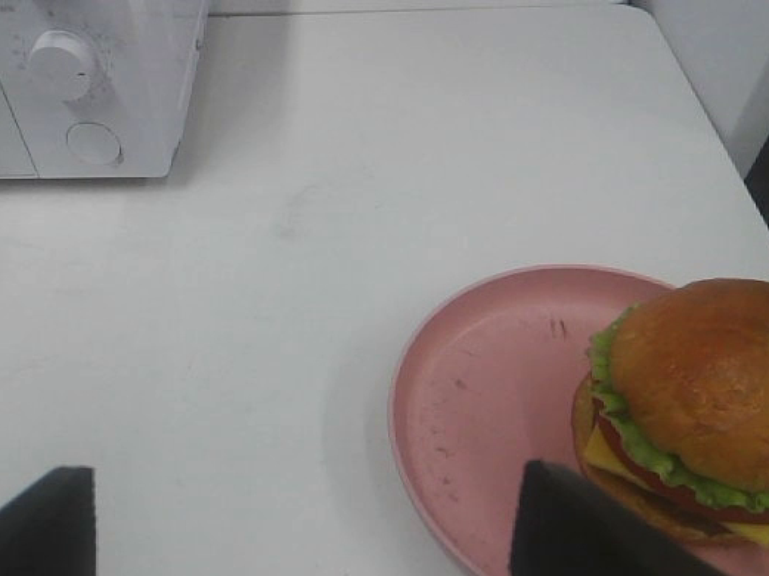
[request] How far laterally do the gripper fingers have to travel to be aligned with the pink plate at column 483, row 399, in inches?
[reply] right: 4.1
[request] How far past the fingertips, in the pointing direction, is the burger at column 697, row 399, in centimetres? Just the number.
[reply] 16.1
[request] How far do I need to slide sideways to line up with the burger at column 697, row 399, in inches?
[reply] right: 6.3
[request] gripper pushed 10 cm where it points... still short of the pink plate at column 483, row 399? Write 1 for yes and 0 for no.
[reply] 1
